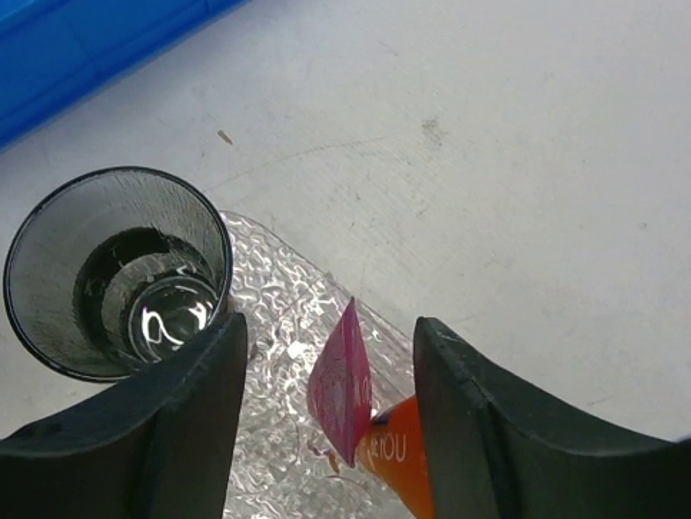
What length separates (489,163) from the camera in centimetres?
34.9

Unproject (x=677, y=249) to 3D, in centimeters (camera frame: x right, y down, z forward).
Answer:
(20.1, -0.6, 34.0)

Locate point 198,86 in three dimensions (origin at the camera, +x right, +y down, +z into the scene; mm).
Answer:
(-93, -109, 354)

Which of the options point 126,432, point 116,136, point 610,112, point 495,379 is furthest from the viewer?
point 610,112

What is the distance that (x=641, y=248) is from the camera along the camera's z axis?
0.339 m

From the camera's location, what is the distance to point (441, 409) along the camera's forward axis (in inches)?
4.46

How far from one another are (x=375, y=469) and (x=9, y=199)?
10.44 inches

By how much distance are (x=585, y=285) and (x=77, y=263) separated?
27.1 centimetres

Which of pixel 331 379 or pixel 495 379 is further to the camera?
pixel 331 379

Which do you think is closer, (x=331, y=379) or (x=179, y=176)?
(x=331, y=379)

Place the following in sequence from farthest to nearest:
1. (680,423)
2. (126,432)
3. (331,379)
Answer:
(680,423) → (331,379) → (126,432)

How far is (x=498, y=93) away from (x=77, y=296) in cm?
27.7

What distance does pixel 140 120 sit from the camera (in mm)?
345

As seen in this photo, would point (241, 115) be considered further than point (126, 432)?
Yes

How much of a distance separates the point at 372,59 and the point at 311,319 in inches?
6.93

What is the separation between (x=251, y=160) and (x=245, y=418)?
15.1cm

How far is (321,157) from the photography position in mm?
344

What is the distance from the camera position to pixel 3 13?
0.263m

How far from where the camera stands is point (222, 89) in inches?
13.94

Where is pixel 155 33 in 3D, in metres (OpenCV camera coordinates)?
(-0.118, -0.140, 0.346)

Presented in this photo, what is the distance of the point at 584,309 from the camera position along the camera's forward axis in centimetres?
32.6

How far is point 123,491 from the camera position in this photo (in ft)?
0.215

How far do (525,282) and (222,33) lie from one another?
24.9 cm
